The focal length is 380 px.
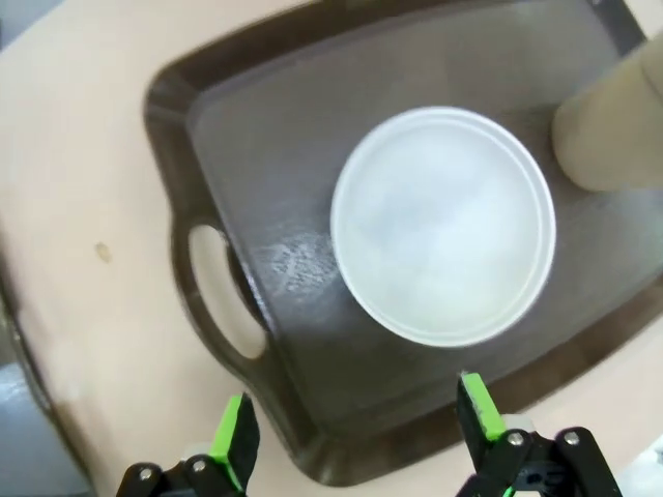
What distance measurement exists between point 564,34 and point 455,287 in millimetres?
253

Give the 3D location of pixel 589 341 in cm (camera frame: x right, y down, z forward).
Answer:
(21.1, 6.7, 24.2)

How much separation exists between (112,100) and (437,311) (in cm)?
24.7

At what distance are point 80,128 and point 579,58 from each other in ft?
1.317

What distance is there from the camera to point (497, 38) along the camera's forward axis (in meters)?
0.233

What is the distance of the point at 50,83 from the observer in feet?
0.667

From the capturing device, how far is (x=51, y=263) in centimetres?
21.2

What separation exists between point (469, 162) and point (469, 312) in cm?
8.7

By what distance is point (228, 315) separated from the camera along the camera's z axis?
21.5 cm

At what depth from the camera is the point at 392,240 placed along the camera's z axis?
213mm

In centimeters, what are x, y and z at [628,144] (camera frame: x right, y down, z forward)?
(16.1, -5.9, 14.6)

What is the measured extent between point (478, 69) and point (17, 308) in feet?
1.246

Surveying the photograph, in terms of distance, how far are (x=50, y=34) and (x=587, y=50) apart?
1.489 feet

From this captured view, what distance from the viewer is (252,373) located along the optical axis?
218 millimetres

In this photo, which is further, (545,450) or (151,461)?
(151,461)

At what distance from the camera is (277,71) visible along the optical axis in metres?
0.219

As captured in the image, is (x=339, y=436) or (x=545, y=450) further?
(x=339, y=436)

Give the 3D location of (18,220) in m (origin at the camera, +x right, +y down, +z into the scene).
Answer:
(-0.221, -0.026, 0.206)

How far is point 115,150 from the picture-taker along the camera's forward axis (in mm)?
214

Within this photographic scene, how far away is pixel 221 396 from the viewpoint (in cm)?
23.0
